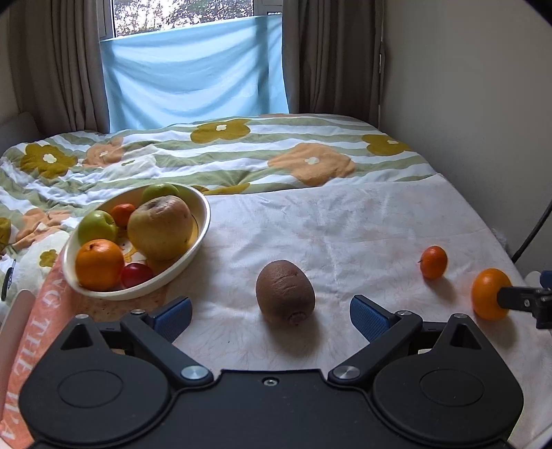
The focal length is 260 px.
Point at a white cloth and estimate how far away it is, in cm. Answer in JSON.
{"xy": [355, 239], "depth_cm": 30.4}
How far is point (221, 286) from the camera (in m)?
0.26
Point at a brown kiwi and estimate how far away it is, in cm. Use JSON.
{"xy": [284, 292], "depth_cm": 21.4}
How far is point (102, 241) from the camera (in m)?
0.24
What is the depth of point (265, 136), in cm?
100.5
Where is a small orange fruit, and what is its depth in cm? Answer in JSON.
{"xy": [434, 259], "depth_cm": 24.1}
